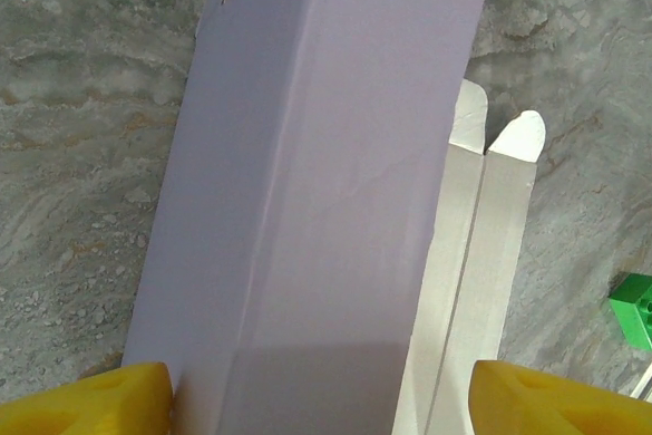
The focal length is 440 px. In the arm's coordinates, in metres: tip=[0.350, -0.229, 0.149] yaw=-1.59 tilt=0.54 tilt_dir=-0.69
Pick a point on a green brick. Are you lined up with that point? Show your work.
Green brick: at (638, 299)
Going straight down, the gripper lands at: (319, 387)
Gap right in the picture: about 0.292 m
Gap up in the picture: about -0.027 m (measured parallel to the ground, though from here the point appears above the landing spot)
Picture right, in the arm's axes = (cos(yaw), sin(yaw)) = (cos(-1.59), sin(-1.59)) = (-0.019, -1.000)
Picture up, in the arm's axes = (-sin(yaw), cos(yaw)) = (1.000, -0.019)
Move = gap right * picture right + gap up * picture up = 0.292 * (-0.019, -1.000) + (-0.027) * (1.000, -0.019) = (-0.033, -0.291) m
Goal = tip + move = (0.350, -0.229) + (-0.033, -0.291) = (0.317, -0.520) m
Distance to move = sqrt((-0.033)^2 + (-0.291)^2) = 0.293 m
Lined up (within 0.02 m)? 0.293 >= 0.02, so no
